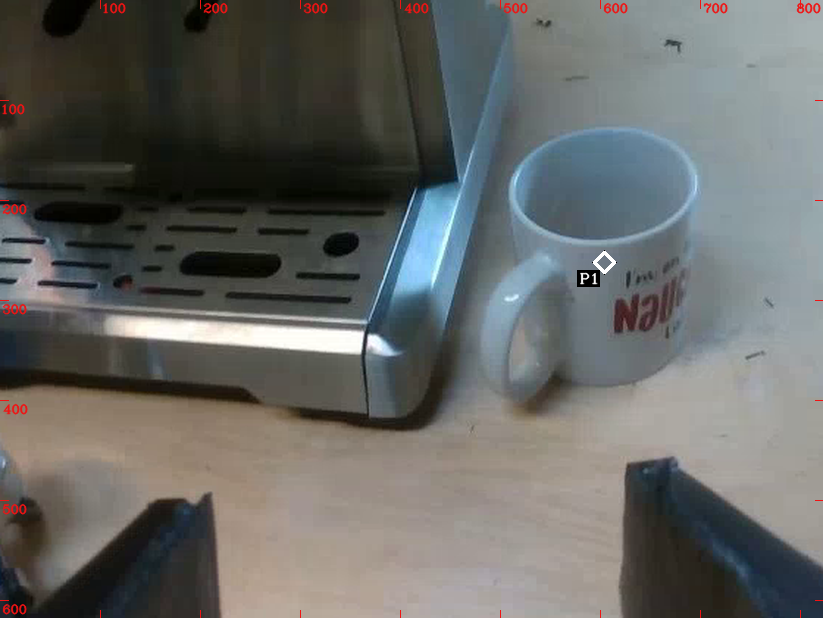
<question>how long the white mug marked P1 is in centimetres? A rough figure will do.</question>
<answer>~12 centimetres</answer>
